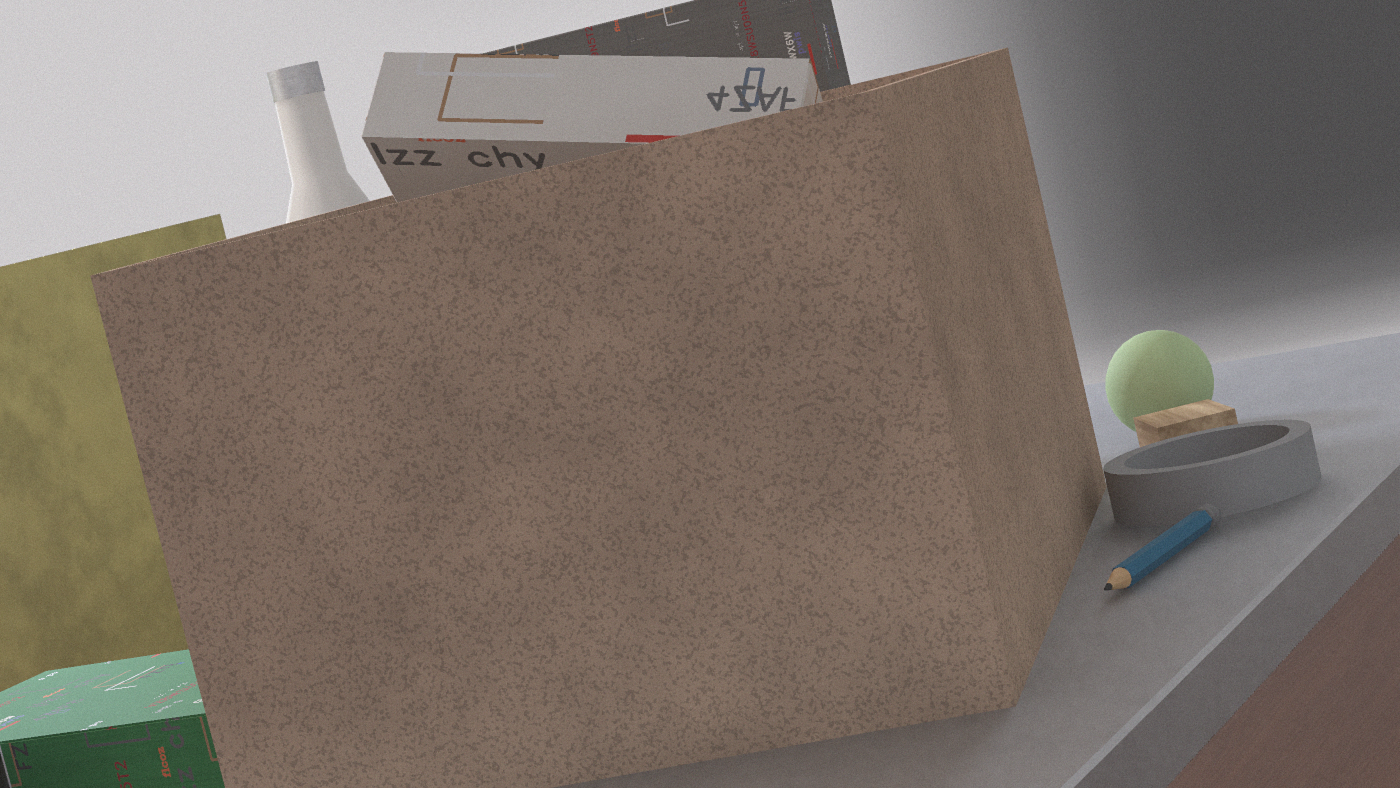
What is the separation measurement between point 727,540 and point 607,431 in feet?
0.19

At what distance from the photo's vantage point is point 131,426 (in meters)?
1.01

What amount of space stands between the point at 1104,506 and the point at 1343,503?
0.15 m

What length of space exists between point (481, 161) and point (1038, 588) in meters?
0.27

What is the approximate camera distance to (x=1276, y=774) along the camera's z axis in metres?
3.01

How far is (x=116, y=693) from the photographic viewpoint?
1.22m

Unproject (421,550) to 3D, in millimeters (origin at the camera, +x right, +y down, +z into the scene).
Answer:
(-101, 57, 989)

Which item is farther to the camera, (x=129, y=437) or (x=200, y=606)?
(x=129, y=437)

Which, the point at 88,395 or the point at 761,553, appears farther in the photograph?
the point at 88,395

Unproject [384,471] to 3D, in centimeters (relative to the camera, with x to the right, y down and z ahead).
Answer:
(-11.5, 2.8, 98.8)

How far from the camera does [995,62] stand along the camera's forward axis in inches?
49.34

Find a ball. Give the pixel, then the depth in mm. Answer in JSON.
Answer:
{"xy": [1157, 375], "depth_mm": 1407}

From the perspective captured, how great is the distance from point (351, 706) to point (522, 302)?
0.17 meters

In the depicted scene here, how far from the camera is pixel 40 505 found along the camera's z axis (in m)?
1.79

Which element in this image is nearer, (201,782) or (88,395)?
(201,782)

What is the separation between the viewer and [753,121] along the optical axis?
93.7 centimetres

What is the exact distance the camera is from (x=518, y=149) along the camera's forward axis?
3.375ft

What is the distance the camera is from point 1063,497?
3.857 ft
